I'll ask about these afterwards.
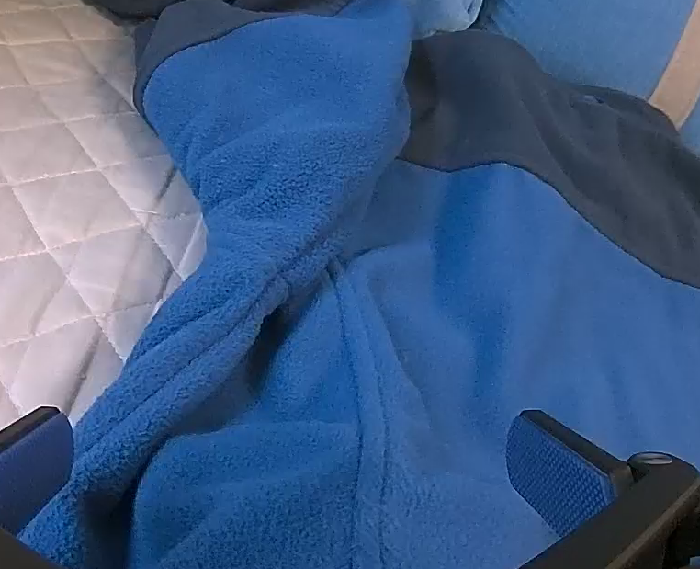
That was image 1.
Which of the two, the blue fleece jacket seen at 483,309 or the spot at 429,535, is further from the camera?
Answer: The blue fleece jacket seen at 483,309
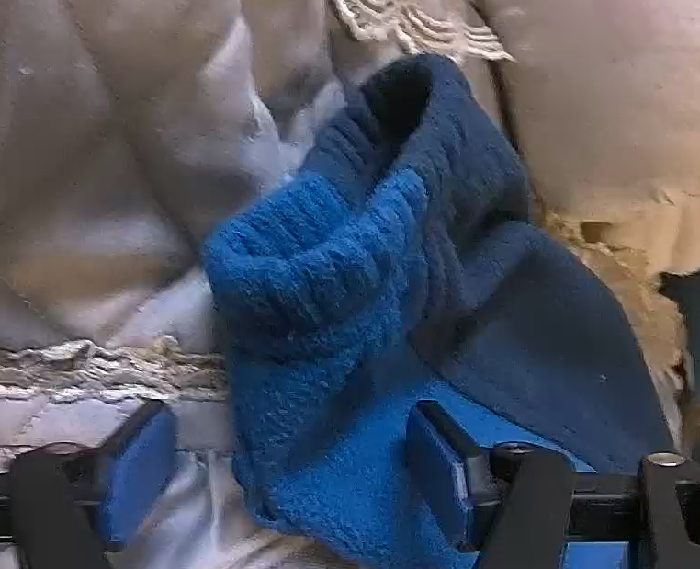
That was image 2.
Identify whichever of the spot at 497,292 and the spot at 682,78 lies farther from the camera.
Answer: The spot at 682,78
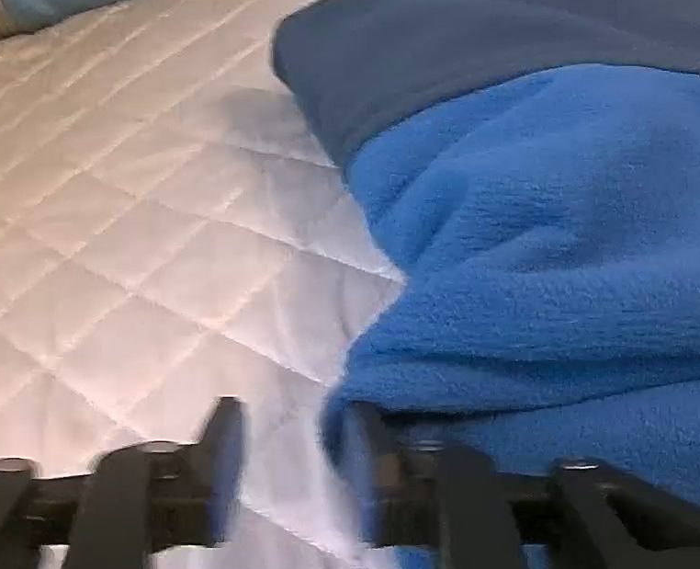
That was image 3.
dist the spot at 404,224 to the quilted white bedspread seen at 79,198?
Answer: 17.2 centimetres
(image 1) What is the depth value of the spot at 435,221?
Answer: 33.8 centimetres
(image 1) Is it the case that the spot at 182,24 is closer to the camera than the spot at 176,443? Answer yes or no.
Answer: No
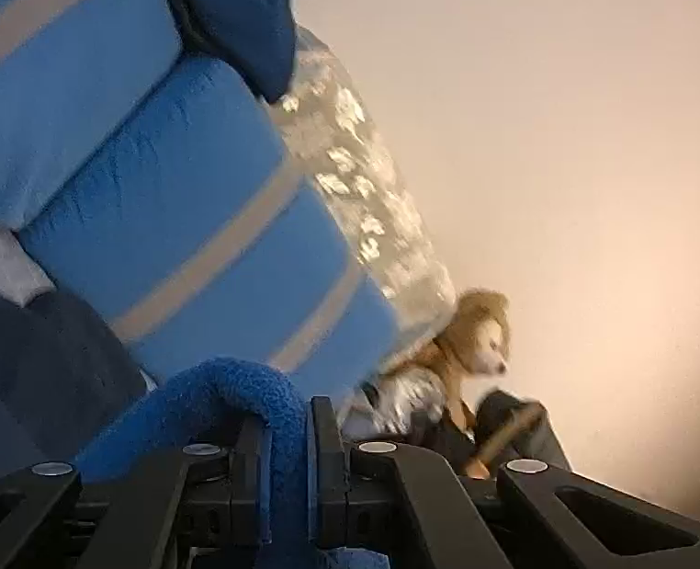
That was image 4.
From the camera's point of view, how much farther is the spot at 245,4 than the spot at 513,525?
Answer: 66.2 centimetres
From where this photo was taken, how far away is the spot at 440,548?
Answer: 7.4 centimetres
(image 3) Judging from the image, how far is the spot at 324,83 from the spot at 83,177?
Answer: 13.2 centimetres
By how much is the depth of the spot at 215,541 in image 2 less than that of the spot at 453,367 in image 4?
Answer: 132.5 centimetres
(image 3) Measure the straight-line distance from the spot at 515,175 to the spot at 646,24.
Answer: 11.6 centimetres
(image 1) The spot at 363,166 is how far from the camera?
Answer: 29.2 centimetres
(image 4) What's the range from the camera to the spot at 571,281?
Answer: 171.1 centimetres
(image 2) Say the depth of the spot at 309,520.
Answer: 14.6 centimetres
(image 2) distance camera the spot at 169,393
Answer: 15.9 centimetres
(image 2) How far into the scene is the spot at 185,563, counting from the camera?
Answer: 14.0 centimetres
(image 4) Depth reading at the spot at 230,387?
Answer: 12.6 centimetres
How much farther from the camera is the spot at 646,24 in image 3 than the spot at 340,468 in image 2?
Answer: 7.2 centimetres
